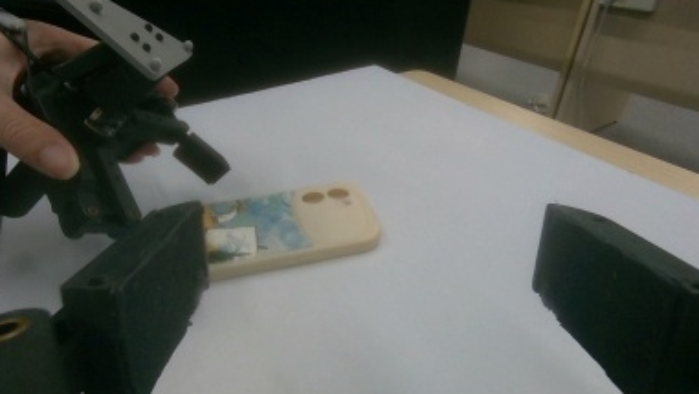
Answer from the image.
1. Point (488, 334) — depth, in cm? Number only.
23.3
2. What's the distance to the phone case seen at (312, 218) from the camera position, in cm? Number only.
30.6
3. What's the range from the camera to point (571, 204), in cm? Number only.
34.1
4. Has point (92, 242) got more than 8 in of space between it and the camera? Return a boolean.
true
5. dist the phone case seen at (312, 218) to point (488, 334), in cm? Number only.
14.5
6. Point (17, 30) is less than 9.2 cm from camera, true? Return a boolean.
false
